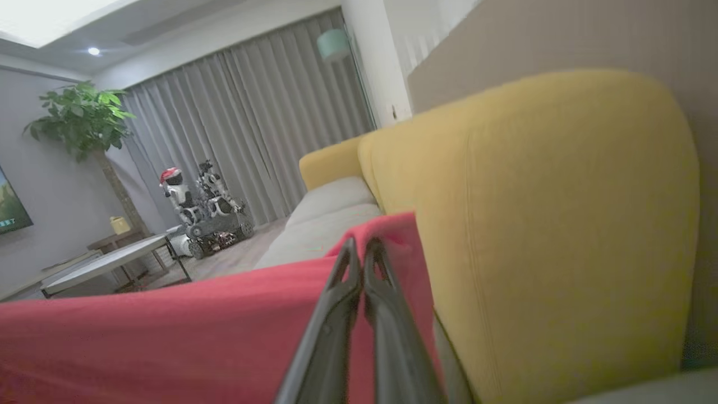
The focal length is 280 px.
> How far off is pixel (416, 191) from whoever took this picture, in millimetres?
449 millimetres
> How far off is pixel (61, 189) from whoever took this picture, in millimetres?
2384 millimetres
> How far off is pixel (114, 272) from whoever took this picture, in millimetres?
2350 millimetres
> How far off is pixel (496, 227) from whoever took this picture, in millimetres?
303 millimetres
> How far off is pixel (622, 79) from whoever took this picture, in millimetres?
276 millimetres
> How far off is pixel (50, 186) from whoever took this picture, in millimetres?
2290 millimetres
